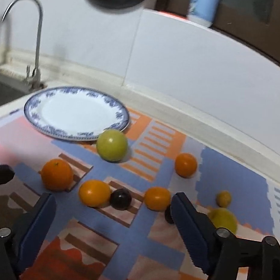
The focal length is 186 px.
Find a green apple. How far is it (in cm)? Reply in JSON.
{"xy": [112, 145], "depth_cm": 27.0}
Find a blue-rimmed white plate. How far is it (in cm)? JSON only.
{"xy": [77, 114], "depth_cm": 37.8}
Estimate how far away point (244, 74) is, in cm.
30.8
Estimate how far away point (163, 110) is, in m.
0.428
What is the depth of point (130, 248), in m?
0.181
